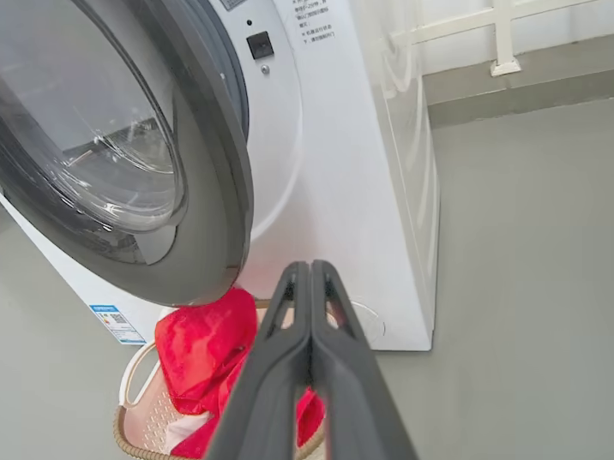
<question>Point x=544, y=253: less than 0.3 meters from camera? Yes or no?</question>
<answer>no</answer>
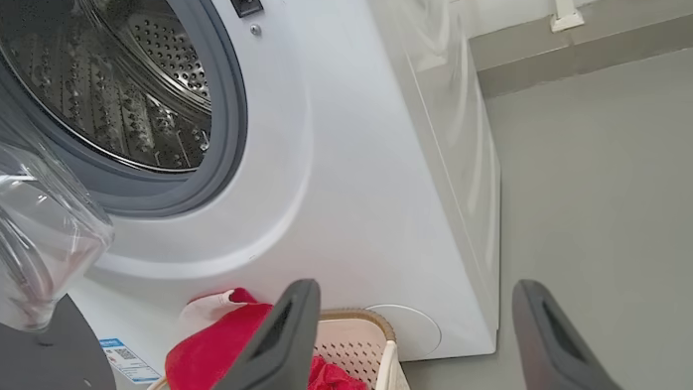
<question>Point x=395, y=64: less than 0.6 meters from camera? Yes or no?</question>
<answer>yes</answer>
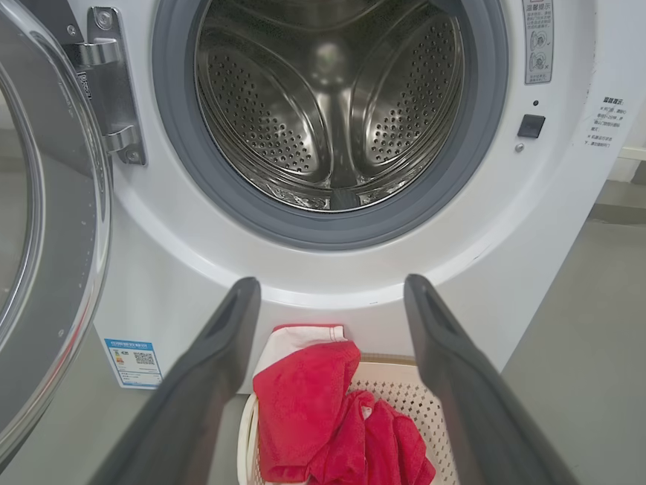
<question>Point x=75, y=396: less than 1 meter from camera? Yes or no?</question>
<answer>yes</answer>
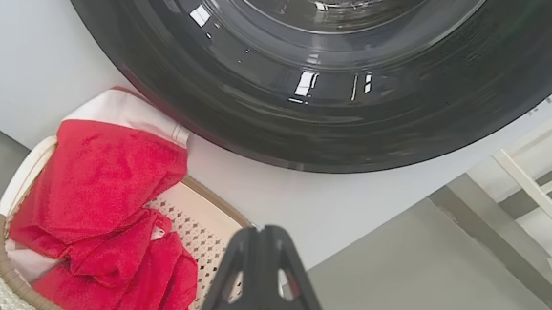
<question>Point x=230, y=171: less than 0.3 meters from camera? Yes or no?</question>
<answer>no</answer>
